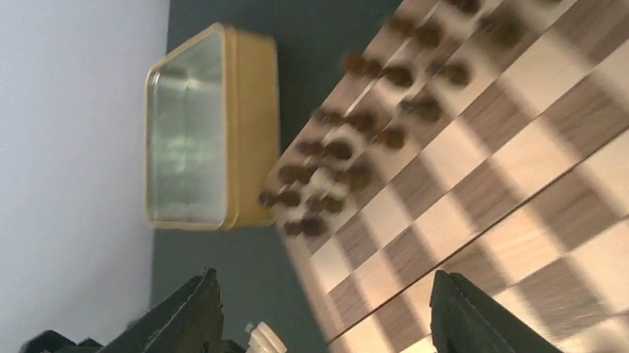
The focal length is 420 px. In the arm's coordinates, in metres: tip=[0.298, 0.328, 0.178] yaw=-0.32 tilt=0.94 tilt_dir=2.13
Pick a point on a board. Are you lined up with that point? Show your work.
Board: pixel (525, 193)
Spot straight below the gripper: (553, 240)
Error right in the image ~ -0.011 m
Error up in the image ~ 0.022 m
Image right, in the arm's axes = (cos(yaw), sin(yaw)) = (cos(-0.32), sin(-0.32)) = (0.949, -0.315)
Image up, in the arm's axes = (-sin(yaw), cos(yaw)) = (0.315, 0.949)
Move = error right * image right + error up * image up = -0.011 * (0.949, -0.315) + 0.022 * (0.315, 0.949) = (-0.004, 0.024) m
Target = tip + move = (0.298, 0.328) + (-0.004, 0.024) = (0.294, 0.352) m
Distance to move = sqrt((-0.004)**2 + 0.024**2) = 0.024 m
Lined up (within 0.02 m)? 0.024 >= 0.02, so no
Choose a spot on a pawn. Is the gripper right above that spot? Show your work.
Pawn: pixel (288, 197)
Spot straight below the gripper: (553, 240)
Error right in the image ~ -0.184 m
Error up in the image ~ 0.017 m
Image right, in the arm's axes = (cos(yaw), sin(yaw)) = (cos(-0.32), sin(-0.32)) = (0.949, -0.315)
Image up, in the arm's axes = (-sin(yaw), cos(yaw)) = (0.315, 0.949)
Move = error right * image right + error up * image up = -0.184 * (0.949, -0.315) + 0.017 * (0.315, 0.949) = (-0.169, 0.074) m
Target = tip + move = (0.298, 0.328) + (-0.169, 0.074) = (0.129, 0.402) m
Distance to move = sqrt((-0.169)**2 + 0.074**2) = 0.184 m
Lined up (within 0.02 m)? 0.184 >= 0.02, so no
